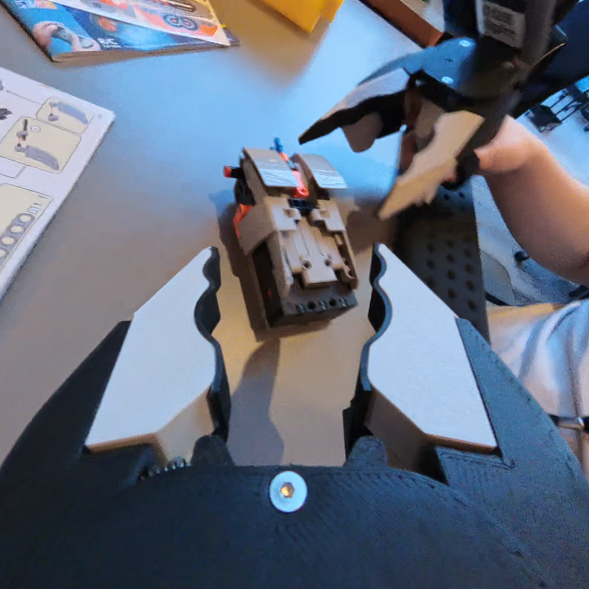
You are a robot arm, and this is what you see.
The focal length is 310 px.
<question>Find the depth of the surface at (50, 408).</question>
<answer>0.070 metres</answer>
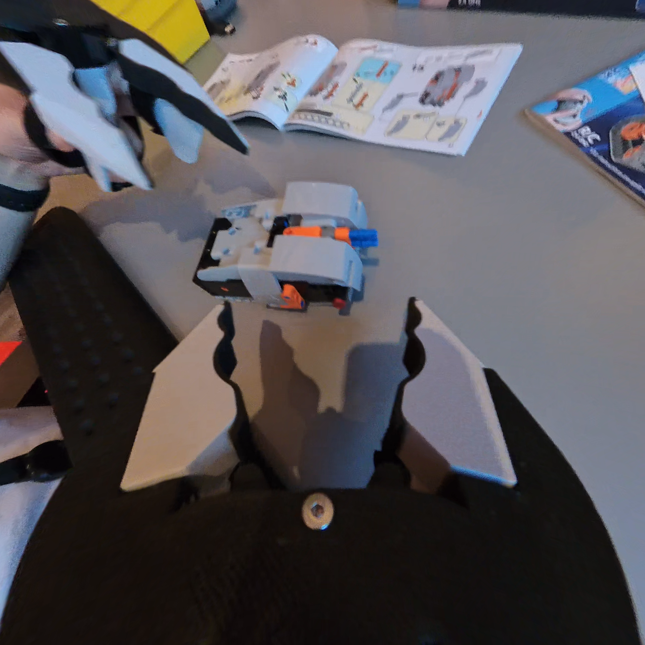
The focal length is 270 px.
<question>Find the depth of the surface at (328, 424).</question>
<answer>0.164 metres</answer>
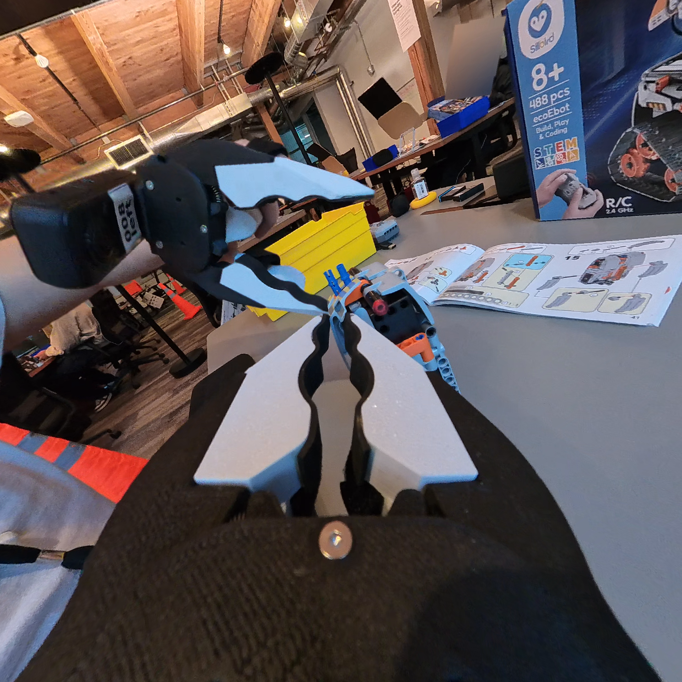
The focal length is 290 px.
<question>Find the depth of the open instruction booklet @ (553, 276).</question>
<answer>0.276 metres</answer>
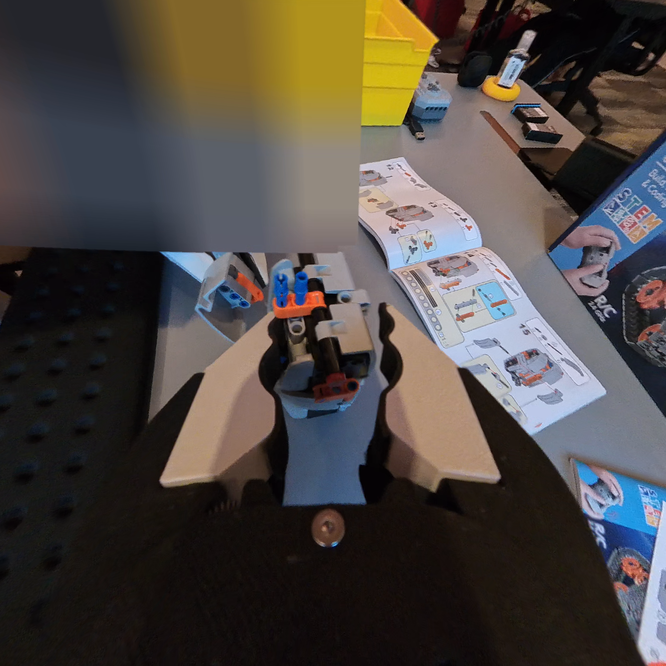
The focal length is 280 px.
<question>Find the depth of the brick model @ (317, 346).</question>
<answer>0.122 metres</answer>
